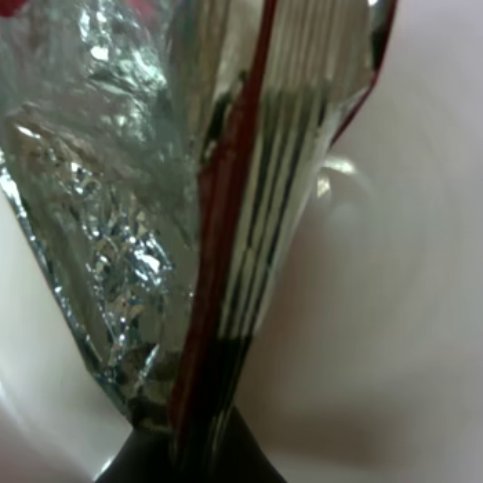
the round white plate @ (440,373) in-plane end effector correction (cm; count right and down as positive) = (5.4, -0.4)
camera range to the round white plate @ (440,373) (cm) = 9.6
